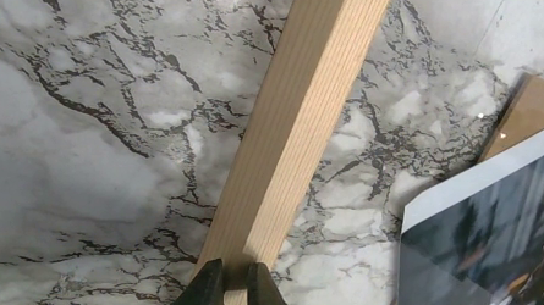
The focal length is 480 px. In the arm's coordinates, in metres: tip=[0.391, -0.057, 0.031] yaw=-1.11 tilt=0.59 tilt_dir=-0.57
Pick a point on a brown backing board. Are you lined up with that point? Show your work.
Brown backing board: at (539, 103)
Where the gripper would land: (234, 270)
Error right in the picture ≈ 0.162 m
Error up in the picture ≈ 0.022 m
Picture right, in the arm's axes = (cos(yaw), sin(yaw)) = (cos(-1.11), sin(-1.11)) = (0.445, -0.896)
Picture up, in the arm's axes = (-sin(yaw), cos(yaw)) = (0.896, 0.445)
Move = error right × picture right + error up × picture up = 0.162 × (0.445, -0.896) + 0.022 × (0.896, 0.445) = (0.092, -0.135) m
New position = tip + move = (0.391, -0.057) + (0.092, -0.135) = (0.483, -0.192) m
Distance to move = √(0.092² + (-0.135)²) = 0.163 m
Lined up (within 0.02 m)? 0.163 ≥ 0.02, so no
